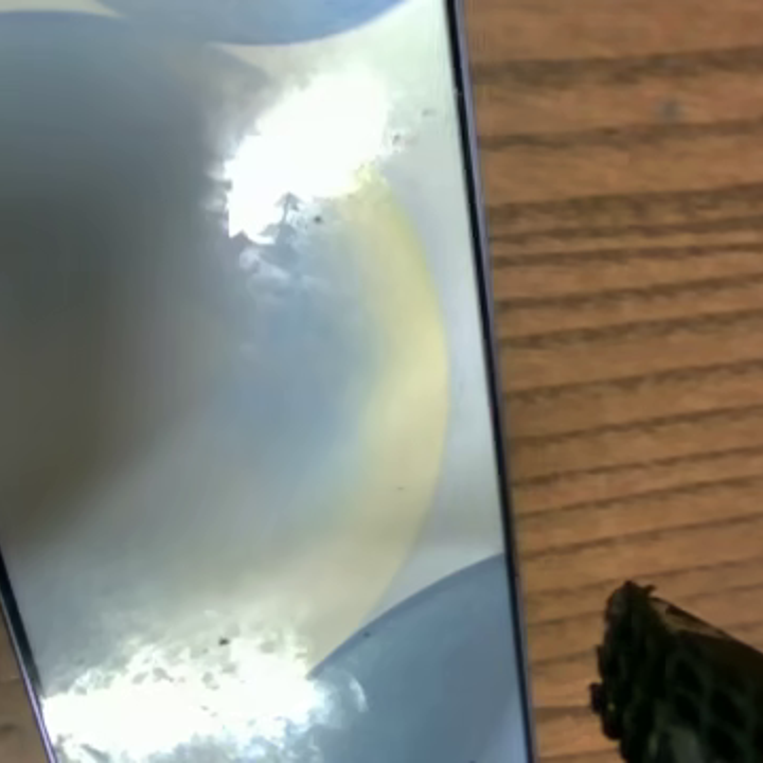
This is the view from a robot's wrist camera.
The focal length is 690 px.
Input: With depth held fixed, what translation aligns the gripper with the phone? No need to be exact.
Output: left: 0.01 meters, then up: 0.03 meters
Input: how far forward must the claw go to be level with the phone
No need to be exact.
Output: 0.02 meters
